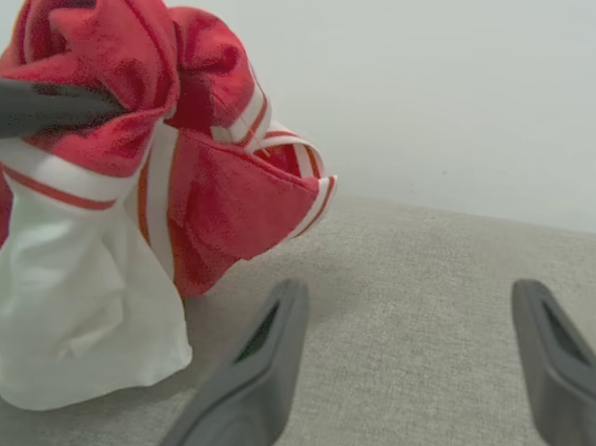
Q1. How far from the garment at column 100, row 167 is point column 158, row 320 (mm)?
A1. My estimate is 69 millimeters.

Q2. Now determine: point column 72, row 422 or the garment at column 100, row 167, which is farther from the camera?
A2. Point column 72, row 422 lies farther out.

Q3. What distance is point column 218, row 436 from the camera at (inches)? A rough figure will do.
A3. 3 inches.

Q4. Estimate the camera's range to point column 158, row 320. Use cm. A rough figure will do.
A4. About 23 centimeters from the camera.

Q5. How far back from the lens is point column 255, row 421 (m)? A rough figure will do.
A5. The camera is 0.08 meters from point column 255, row 421.

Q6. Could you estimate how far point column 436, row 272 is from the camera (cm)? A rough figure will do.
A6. Looks like 33 centimeters.

